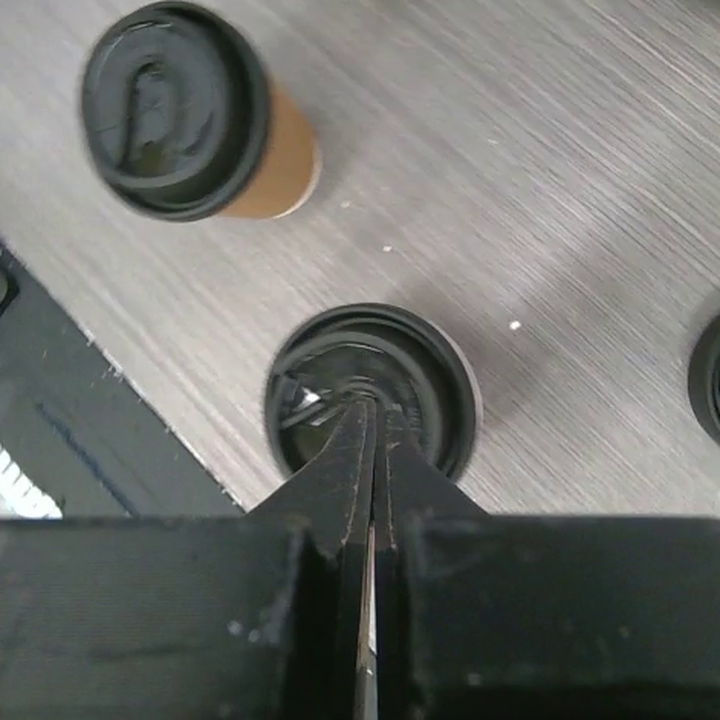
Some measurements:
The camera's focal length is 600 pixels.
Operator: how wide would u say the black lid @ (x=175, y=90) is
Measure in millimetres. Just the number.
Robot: 81
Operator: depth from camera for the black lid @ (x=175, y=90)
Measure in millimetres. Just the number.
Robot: 236
